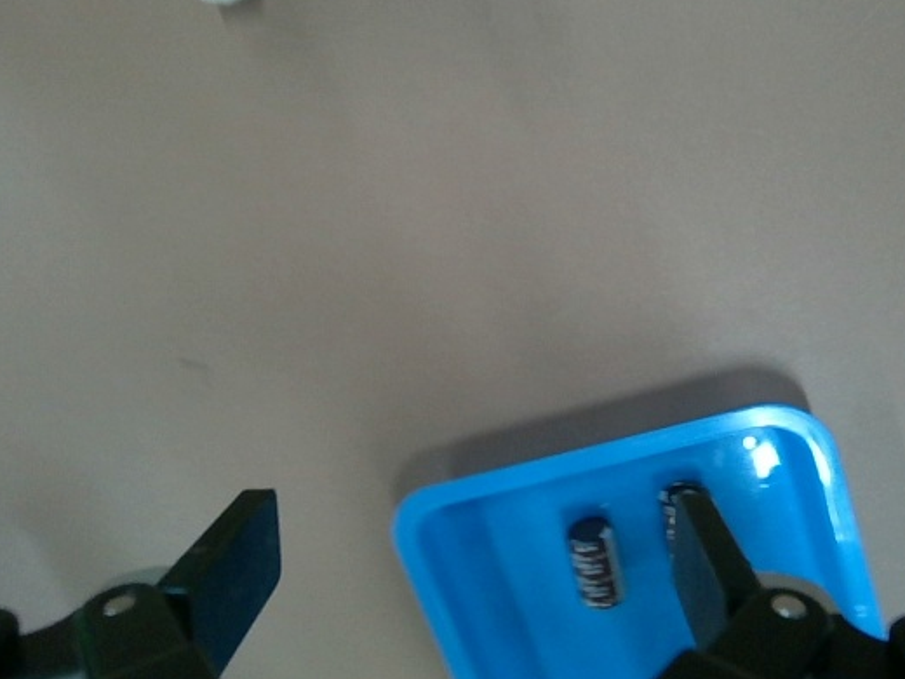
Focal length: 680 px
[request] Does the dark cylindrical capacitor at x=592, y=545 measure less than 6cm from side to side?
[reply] Yep.
